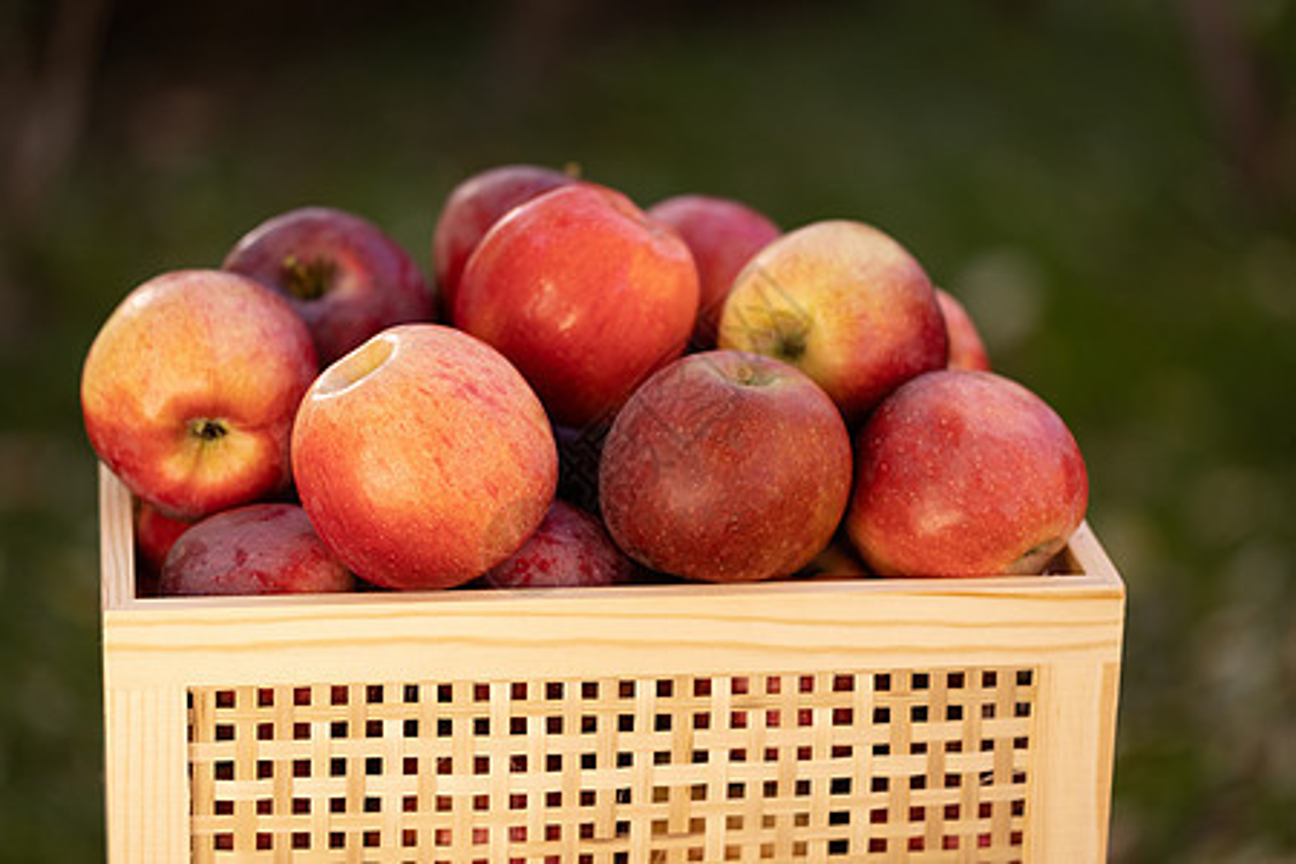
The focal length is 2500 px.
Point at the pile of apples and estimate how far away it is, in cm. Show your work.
Position in the image: (565, 407)
Opposite edges: (82, 390), (1067, 433)
Apparent size = sqrt((1067 - 82)**2 + (433 - 390)**2) = 986 px
Real size ~ 29.6 cm
Distance from the camera = focal length * real size / apparent size = 2500 * 29.6 / 986 = 75.1 cm
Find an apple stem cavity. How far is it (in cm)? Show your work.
Position in the image: (355, 367)
Opposite edges: (315, 393), (393, 344)
Apparent size = sqrt((393 - 315)**2 + (393 - 344)**2) = 92 px
Real size ~ 2.6 cm
Distance from the camera = focal length * real size / apparent size = 2500 * 2.6 / 92 = 70.7 cm
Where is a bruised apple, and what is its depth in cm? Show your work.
Position in the image: (424, 459)
Opposite edges: (335, 364), (511, 554)
Apparent size = sqrt((511 - 335)**2 + (554 - 364)**2) = 259 px
Real size ~ 7.2 cm
Distance from the camera = focal length * real size / apparent size = 2500 * 7.2 / 259 = 69.5 cm
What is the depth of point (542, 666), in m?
0.685
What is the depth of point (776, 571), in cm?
71.6
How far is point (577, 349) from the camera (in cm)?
78.2
